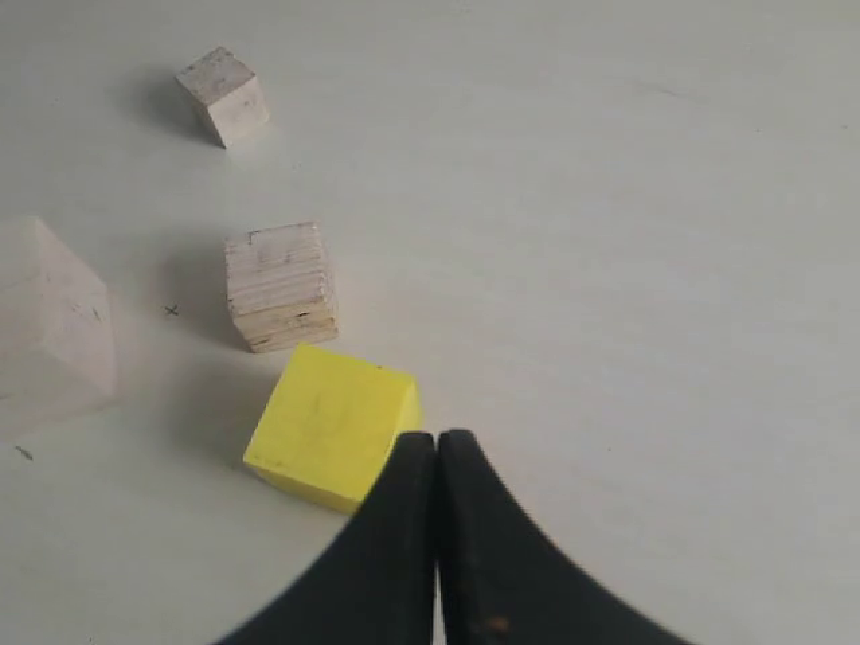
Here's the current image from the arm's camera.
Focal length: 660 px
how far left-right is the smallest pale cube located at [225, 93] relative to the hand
4.9 inches left

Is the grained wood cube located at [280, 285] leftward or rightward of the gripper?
Left

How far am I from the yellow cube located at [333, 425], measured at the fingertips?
Roughly 7.2 inches

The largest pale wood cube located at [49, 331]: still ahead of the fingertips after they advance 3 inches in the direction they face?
Yes

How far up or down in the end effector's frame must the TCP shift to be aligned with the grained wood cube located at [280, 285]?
1.6 inches down

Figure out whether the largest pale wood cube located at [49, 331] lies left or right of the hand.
Left

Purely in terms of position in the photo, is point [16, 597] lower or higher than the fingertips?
Lower

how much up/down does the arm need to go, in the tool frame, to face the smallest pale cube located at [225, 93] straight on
1.8 inches up

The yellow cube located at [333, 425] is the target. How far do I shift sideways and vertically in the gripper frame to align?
1.6 inches left and 3.3 inches down

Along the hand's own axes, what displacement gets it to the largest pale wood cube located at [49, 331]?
6.9 inches left, 2.0 inches down and 7.3 inches forward

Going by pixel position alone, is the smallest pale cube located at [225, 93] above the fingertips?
Yes

